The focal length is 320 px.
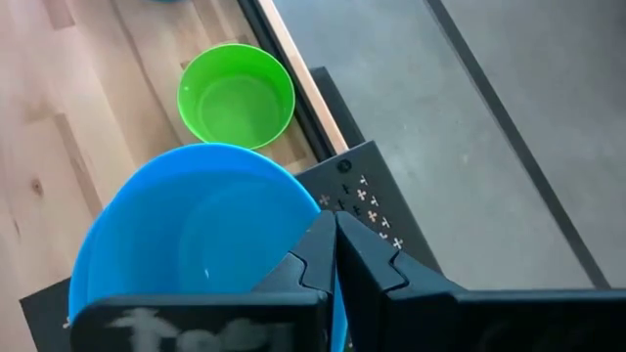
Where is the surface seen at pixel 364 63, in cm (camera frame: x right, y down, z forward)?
(23.3, -49.6, 141.4)

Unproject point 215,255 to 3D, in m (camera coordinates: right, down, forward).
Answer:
(-0.054, 0.046, 0.179)

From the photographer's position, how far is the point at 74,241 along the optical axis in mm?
314

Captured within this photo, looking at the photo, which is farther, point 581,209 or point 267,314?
point 581,209

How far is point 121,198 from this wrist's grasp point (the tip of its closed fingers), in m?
0.104

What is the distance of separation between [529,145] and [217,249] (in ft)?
5.567

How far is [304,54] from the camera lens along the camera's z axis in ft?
4.481

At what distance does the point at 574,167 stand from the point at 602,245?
37.0 centimetres

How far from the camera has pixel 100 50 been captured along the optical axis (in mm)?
358

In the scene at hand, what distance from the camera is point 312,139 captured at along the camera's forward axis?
0.371 m

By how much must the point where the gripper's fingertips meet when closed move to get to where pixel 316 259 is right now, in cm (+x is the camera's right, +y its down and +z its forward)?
(-1.0, 0.0, -3.8)

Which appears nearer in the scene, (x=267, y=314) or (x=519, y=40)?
(x=267, y=314)

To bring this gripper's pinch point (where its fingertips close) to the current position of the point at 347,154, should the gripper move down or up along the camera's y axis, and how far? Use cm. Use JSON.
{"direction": "up", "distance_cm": 3.2}

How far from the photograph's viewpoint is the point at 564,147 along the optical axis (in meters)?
1.510

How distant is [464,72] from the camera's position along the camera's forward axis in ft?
4.922

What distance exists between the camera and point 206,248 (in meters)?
0.179

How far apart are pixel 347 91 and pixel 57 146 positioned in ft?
3.828

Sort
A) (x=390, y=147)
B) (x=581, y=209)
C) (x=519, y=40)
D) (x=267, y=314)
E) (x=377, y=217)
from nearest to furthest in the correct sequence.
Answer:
1. (x=267, y=314)
2. (x=377, y=217)
3. (x=390, y=147)
4. (x=581, y=209)
5. (x=519, y=40)

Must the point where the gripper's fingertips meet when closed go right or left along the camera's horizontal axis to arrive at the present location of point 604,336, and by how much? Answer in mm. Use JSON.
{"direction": "right", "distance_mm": 22}

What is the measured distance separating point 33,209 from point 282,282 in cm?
37.1

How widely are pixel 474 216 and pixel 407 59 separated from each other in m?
0.763

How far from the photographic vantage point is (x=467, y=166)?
1398mm

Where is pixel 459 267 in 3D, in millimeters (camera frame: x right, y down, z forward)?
(601, 379, 1292)

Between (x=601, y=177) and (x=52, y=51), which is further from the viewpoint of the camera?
(x=601, y=177)

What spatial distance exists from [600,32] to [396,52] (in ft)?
3.939

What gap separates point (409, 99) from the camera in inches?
55.75

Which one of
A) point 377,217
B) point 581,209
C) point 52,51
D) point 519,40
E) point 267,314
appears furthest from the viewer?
point 519,40
